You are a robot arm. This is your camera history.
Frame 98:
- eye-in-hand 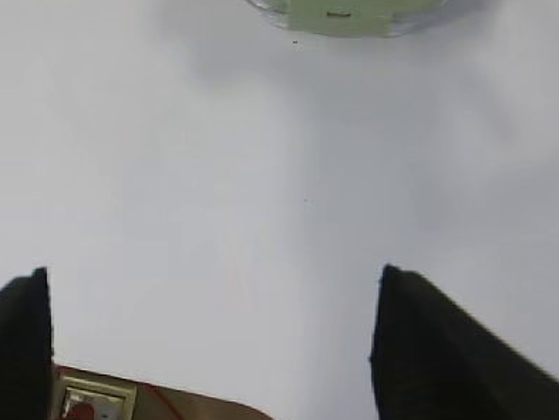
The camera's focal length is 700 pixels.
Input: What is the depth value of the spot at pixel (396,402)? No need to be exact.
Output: 11 cm
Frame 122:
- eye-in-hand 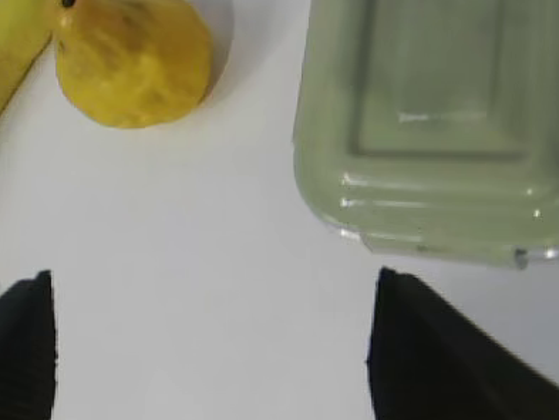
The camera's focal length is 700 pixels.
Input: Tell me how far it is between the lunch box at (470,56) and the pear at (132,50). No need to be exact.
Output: 14 cm
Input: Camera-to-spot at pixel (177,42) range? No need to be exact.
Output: 30 cm
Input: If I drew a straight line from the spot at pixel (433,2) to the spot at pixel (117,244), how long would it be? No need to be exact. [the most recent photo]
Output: 20 cm
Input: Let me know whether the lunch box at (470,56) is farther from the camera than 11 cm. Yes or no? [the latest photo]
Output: Yes
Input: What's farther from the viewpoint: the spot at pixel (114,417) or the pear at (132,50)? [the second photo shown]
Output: The spot at pixel (114,417)
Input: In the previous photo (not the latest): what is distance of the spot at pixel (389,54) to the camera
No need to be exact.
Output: 36 cm
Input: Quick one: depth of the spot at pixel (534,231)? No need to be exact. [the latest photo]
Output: 20 cm
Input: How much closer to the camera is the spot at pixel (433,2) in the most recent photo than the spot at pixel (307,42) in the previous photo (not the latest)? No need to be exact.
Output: 13 cm
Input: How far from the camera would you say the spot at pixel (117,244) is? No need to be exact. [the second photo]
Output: 35 cm
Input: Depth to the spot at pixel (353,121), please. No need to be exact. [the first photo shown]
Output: 35 cm
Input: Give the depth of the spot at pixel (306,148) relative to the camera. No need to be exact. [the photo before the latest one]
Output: 35 cm
